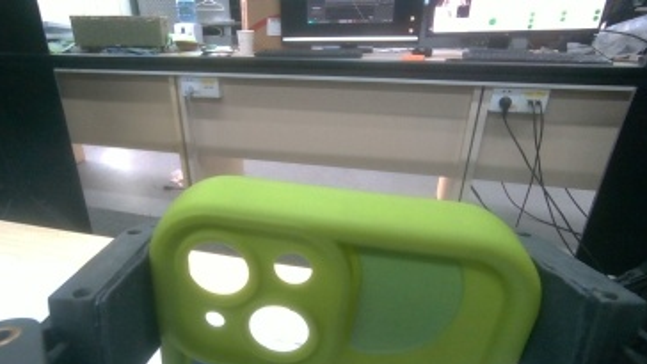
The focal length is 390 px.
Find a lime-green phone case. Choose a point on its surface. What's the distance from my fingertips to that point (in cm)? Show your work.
Where the fingertips would meet: pixel (318, 236), depth ≈ 11.2 cm
Lime-green phone case: pixel (347, 302), depth ≈ 7.7 cm
Ahead = object depth - fingertip depth = 7.7 - 11.2 = -3.5 cm
Right of the fingertips ≈ 0.3 cm
Down from the fingertips ≈ 1.1 cm
Total distance = sqrt(ahead^2 + right^2 + down^2) = sqrt((-3.5)^2 + 0.3^2 + 1.1^2) = 3.7 cm
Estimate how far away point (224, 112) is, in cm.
163.0
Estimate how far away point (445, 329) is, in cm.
7.8
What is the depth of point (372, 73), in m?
1.014
